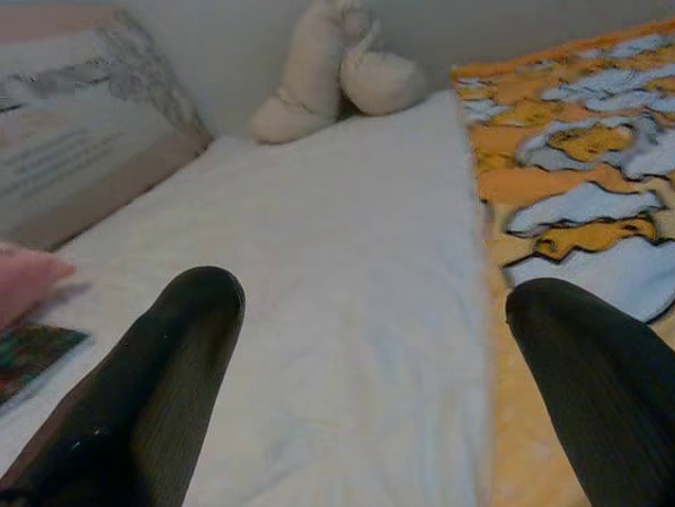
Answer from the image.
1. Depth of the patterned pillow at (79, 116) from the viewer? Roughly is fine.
0.99 m
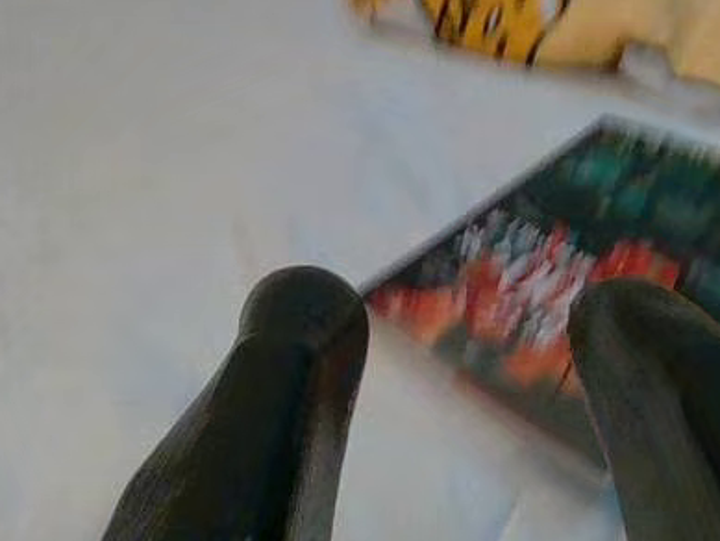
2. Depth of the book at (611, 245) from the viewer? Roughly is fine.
0.35 m
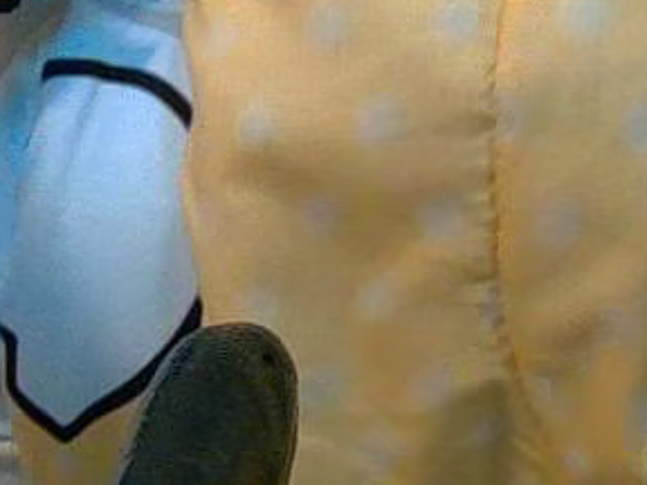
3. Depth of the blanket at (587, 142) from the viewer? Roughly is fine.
0.19 m
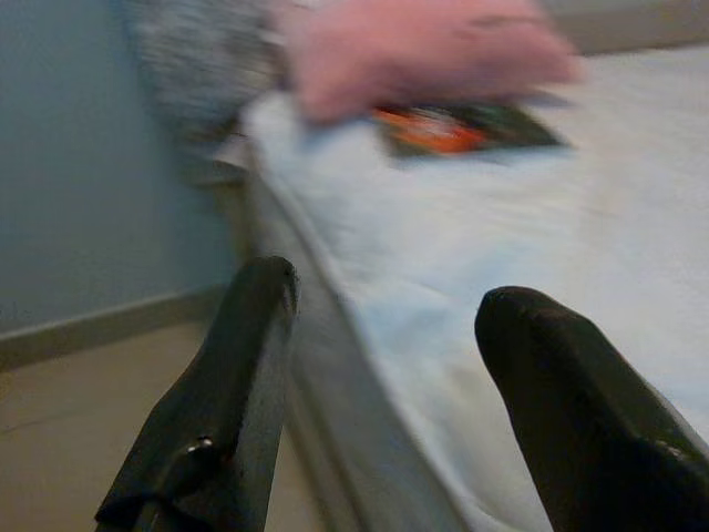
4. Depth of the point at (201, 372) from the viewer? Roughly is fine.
0.07 m
